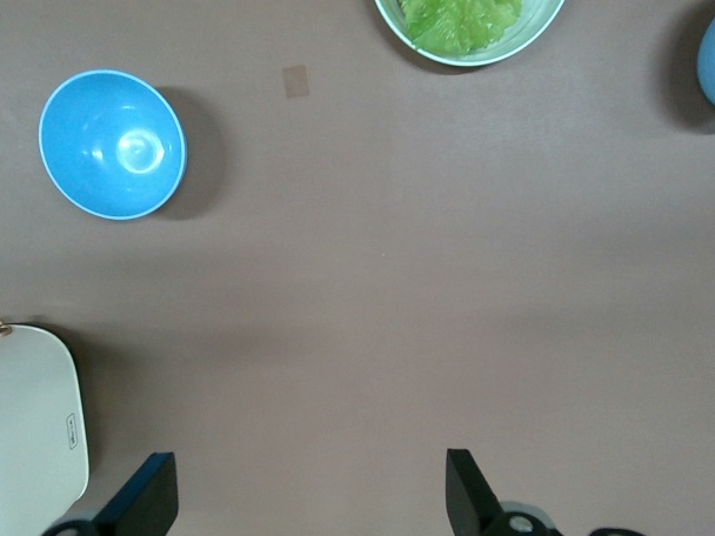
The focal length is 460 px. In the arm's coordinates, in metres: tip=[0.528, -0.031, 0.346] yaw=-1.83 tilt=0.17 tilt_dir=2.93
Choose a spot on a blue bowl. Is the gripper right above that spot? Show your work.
Blue bowl: at (109, 132)
Where the gripper would land: (330, 262)
Offset right in the picture ≈ -0.220 m
Offset up in the picture ≈ 0.142 m
Picture right, in the arm's axes = (cos(yaw), sin(yaw)) = (cos(-1.83), sin(-1.83)) = (-0.256, -0.967)
Picture up, in the arm's axes = (-sin(yaw), cos(yaw)) = (0.967, -0.256)
Move = offset right · picture right + offset up · picture up = -0.220 · (-0.256, -0.967) + 0.142 · (0.967, -0.256) = (0.194, 0.176) m
New position = tip + move = (0.528, -0.031) + (0.194, 0.176) = (0.722, 0.145) m
Length of the move = √(0.194² + 0.176²) = 0.262 m
Lined up (within 0.02 m)? 0.262 ≥ 0.02, so no
